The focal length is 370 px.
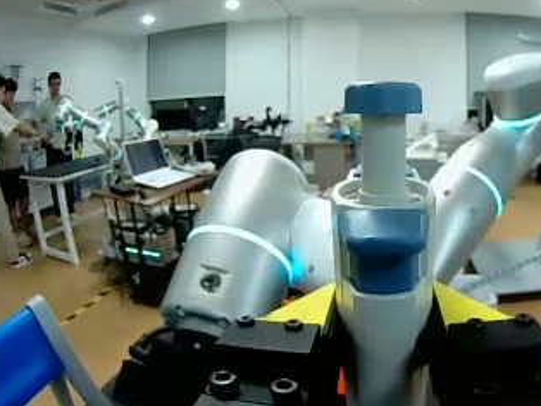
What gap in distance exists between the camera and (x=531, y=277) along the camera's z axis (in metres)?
1.821

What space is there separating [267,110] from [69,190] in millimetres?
2785

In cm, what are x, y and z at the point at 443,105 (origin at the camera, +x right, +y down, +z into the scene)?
(242.5, -137.2, 463.1)

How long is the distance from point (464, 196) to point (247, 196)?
0.245 meters

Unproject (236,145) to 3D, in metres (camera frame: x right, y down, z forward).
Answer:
(-0.467, -0.760, 4.930)

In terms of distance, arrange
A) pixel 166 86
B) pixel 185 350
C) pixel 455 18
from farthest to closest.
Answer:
1. pixel 166 86
2. pixel 455 18
3. pixel 185 350

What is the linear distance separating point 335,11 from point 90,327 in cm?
478.6

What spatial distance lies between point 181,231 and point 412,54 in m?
3.909

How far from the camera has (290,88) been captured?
17.572 feet

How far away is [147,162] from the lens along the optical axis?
2.356 metres

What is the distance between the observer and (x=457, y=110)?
4594 mm

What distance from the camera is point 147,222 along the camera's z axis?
2.817 m

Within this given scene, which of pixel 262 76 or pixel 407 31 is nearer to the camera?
pixel 407 31

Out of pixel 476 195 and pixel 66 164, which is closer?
pixel 476 195

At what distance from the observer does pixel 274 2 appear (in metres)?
4.303

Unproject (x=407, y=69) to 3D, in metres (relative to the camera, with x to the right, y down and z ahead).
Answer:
(1.877, -1.879, 4.630)

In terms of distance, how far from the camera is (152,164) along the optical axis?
2.388 metres

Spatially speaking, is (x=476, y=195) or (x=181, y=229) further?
(x=181, y=229)

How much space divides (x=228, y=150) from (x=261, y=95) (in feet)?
3.682

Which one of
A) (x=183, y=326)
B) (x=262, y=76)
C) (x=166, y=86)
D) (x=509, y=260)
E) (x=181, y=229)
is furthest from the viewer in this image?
(x=166, y=86)

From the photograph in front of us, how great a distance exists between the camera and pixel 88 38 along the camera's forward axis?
4755 millimetres

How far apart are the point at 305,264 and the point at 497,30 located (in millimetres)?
5551

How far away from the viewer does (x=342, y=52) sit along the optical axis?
186.90 inches
